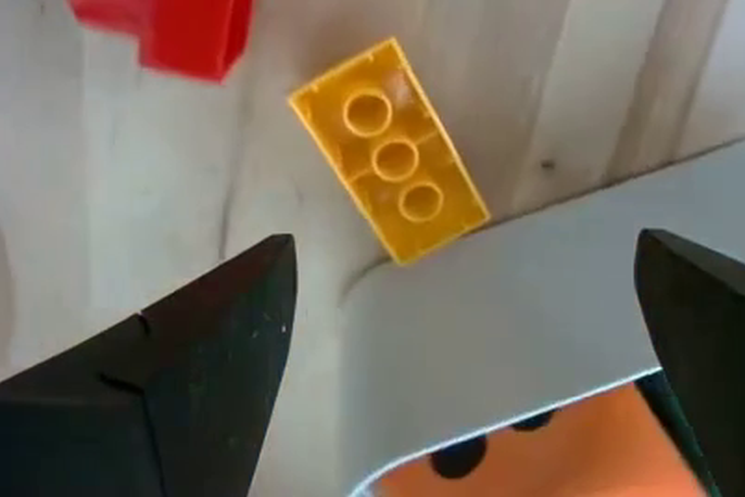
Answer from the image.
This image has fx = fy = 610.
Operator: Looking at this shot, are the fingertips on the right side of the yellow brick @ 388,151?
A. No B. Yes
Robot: B
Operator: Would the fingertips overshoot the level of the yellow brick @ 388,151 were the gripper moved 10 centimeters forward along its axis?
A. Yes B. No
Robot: A
